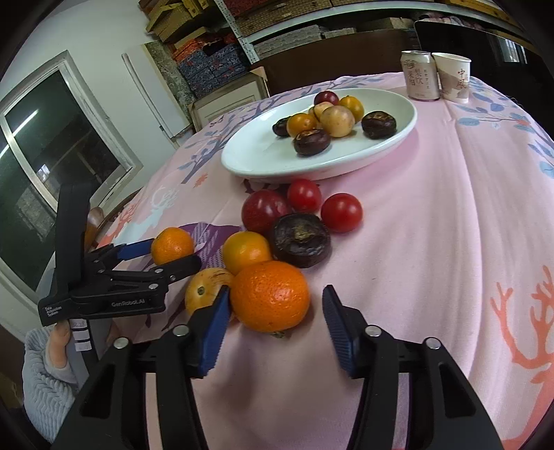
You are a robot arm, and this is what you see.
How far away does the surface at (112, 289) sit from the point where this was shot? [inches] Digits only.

4.6

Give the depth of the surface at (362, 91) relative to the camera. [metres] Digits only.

0.262

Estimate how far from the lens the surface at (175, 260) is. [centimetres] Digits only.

17.0

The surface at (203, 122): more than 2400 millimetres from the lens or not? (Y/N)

N

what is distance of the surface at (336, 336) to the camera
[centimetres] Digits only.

8.5

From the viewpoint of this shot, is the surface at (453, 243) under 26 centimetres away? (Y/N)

Y

